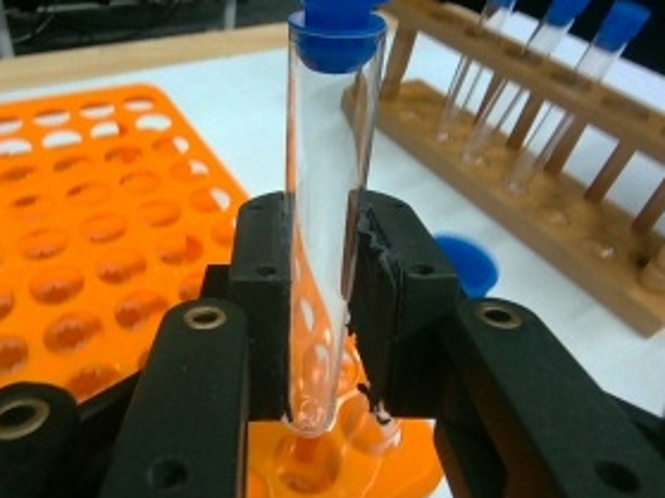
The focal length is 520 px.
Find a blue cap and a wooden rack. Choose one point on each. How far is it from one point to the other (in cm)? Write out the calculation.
Blue cap: at (628, 15), depth: about 23.4 cm
Wooden rack: at (642, 270), depth: about 26.9 cm
Difference in the image plane: about 12.4 cm
Depth difference = 26.9 - 23.4 = 3.5 cm
Straight-line distance = sqrt(difference in the image plane^2 + depth difference^2) = sqrt(12.4^2 + 3.5^2) = 12.9 cm
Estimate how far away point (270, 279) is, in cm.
7.6
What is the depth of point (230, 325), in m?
0.070
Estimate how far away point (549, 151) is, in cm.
31.4
